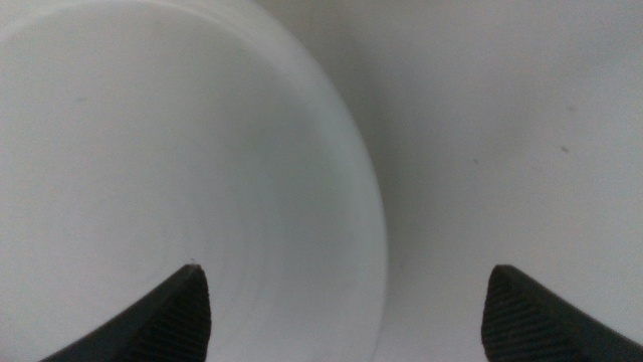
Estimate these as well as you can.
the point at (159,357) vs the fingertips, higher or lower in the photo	lower
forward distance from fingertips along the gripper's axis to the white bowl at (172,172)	55mm
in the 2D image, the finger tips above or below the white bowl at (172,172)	below
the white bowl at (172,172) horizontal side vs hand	left
